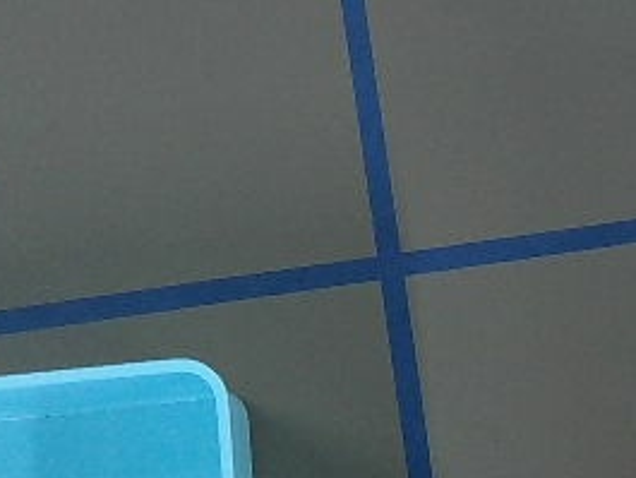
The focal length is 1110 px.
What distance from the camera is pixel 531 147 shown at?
1.530 feet

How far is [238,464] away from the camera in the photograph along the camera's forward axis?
379 millimetres

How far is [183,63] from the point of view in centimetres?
48.3

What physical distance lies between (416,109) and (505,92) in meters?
0.039

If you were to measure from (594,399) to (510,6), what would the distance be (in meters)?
0.172

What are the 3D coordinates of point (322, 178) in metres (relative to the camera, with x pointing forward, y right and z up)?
(0.472, 0.002, 0.025)

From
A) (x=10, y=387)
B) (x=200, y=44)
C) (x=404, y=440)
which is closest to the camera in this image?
(x=10, y=387)

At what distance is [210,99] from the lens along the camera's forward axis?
48.0 cm

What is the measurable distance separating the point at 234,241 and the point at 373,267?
0.192 ft

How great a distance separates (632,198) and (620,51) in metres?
0.064

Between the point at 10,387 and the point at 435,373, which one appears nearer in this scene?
the point at 10,387

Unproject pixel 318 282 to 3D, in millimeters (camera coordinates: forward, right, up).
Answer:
(466, 0, -18)

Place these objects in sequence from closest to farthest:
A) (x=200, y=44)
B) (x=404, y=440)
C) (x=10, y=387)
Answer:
(x=10, y=387)
(x=404, y=440)
(x=200, y=44)

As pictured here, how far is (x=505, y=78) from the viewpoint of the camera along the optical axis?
18.56 inches

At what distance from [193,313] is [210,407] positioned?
0.128ft

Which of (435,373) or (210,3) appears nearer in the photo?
(435,373)

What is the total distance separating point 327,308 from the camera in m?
0.464

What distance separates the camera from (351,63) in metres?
0.478

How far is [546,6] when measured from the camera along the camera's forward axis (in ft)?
1.556

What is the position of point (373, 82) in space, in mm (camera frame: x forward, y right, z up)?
(476, 24, 67)

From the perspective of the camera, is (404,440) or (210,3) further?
(210,3)

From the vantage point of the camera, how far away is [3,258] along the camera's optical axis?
1.568 feet

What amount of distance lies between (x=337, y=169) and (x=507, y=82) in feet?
0.268
